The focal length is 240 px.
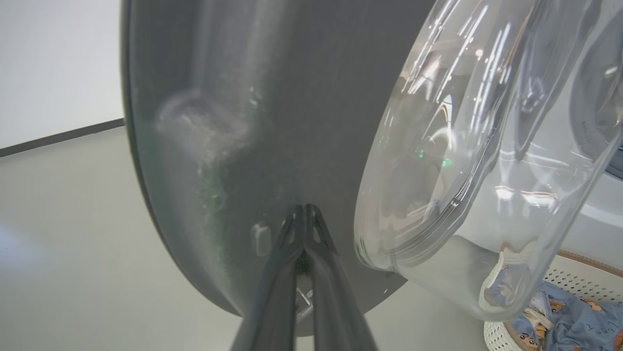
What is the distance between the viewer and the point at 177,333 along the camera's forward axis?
504 mm

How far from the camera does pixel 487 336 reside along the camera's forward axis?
1.337 feet

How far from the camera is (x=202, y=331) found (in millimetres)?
504

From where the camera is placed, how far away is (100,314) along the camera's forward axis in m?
0.545

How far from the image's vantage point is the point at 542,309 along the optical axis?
0.418 m

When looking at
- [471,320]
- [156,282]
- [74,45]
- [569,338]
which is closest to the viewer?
[569,338]

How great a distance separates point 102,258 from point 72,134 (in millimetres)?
853

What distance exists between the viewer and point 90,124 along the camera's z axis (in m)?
1.160

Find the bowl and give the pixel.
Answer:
(462, 146)

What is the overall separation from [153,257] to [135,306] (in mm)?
129

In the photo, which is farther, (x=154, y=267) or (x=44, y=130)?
(x=44, y=130)

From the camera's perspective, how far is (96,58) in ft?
3.332

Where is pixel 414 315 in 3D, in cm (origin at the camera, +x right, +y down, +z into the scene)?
(21.5, 30.2, 48.8)

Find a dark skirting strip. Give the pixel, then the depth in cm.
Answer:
[59,138], 110.9 cm

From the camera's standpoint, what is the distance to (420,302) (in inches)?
19.75

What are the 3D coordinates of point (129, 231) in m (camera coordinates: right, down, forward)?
(-0.545, 0.191, 0.718)

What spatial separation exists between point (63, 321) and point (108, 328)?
0.450 feet

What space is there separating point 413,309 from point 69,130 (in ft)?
5.213

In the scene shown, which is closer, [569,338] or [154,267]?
[569,338]
